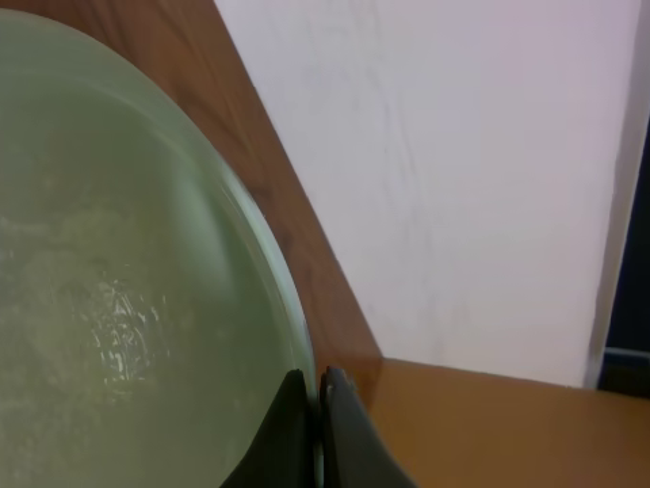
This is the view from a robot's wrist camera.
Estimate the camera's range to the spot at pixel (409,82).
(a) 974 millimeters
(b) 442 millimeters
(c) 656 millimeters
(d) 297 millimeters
b
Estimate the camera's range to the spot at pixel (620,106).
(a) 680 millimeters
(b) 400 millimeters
b
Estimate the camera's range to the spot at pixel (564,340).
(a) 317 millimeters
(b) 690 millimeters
b
